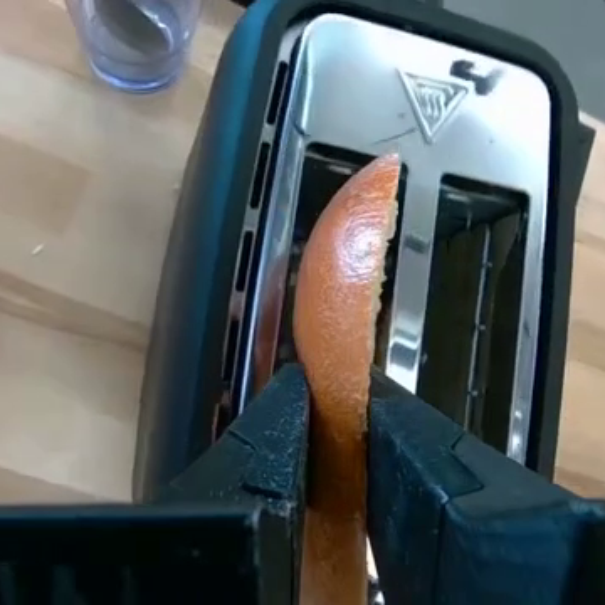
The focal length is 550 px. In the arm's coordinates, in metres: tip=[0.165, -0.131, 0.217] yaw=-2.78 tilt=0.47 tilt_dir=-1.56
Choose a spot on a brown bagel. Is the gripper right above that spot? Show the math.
Brown bagel: pixel (341, 271)
Where the gripper would land: (240, 367)
Gap right in the picture ≈ -0.002 m
Gap up in the picture ≈ 0.024 m
Picture right, in the arm's axes = (cos(yaw), sin(yaw)) = (cos(-2.78), sin(-2.78)) = (-0.935, -0.354)
Picture up, in the arm's axes = (-sin(yaw), cos(yaw)) = (0.354, -0.935)
Move = gap right × picture right + gap up × picture up = -0.002 × (-0.935, -0.354) + 0.024 × (0.354, -0.935) = (0.010, -0.022) m
Goal = tip + move = (0.165, -0.131) + (0.010, -0.022) = (0.175, -0.153) m
Distance to move = √(0.010² + (-0.022)²) = 0.024 m
Lined up (within 0.02 m)? 0.024 ≥ 0.02, so no
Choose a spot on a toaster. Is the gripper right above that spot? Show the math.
Toaster: pixel (355, 81)
Where the gripper would land: (240, 367)
Gap right in the picture ≈ 0.020 m
Gap up in the picture ≈ 0.095 m
Picture right, in the arm's axes = (cos(yaw), sin(yaw)) = (cos(-2.78), sin(-2.78)) = (-0.935, -0.354)
Picture up, in the arm's axes = (-sin(yaw), cos(yaw)) = (0.354, -0.935)
Move = gap right × picture right + gap up × picture up = 0.020 × (-0.935, -0.354) + 0.095 × (0.354, -0.935) = (0.015, -0.096) m
Goal = tip + move = (0.165, -0.131) + (0.015, -0.096) = (0.180, -0.227) m
Distance to move = √(0.015² + (-0.096)²) = 0.097 m
Lined up (within 0.02 m)? 0.097 ≥ 0.02, so no
